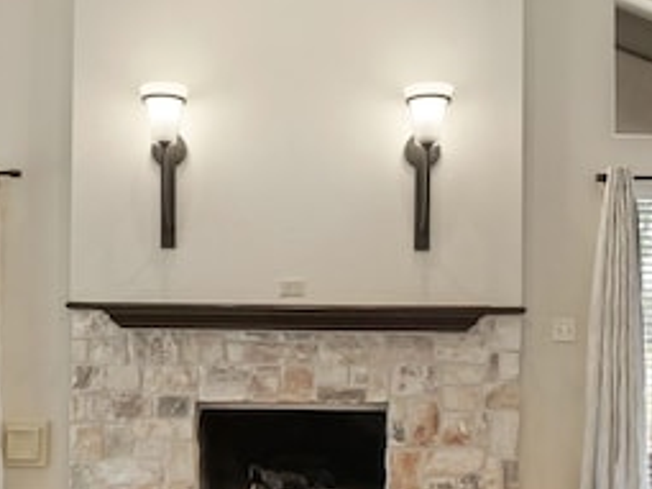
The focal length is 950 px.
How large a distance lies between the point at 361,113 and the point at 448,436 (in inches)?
60.5

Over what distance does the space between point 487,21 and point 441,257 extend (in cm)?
110

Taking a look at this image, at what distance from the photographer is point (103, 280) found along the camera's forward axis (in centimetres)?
431

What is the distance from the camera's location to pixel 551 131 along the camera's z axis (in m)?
4.61

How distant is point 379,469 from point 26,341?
183cm

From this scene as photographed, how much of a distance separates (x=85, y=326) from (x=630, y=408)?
8.34ft

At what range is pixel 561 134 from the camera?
461 cm

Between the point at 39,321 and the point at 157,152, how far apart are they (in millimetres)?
1028

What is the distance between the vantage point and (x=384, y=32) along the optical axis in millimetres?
4464

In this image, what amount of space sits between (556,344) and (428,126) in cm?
120

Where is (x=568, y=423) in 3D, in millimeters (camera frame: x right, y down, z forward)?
(1137, 846, 4475)

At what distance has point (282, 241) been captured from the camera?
432cm

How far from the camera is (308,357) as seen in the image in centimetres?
441

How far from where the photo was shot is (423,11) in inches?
177

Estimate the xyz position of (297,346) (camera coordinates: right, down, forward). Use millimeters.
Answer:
(-135, 482, 4417)

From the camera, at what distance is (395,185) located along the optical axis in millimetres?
4359

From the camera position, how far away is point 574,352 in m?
4.51

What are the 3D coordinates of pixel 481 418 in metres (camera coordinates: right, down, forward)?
(0.72, 0.81, 4.40)
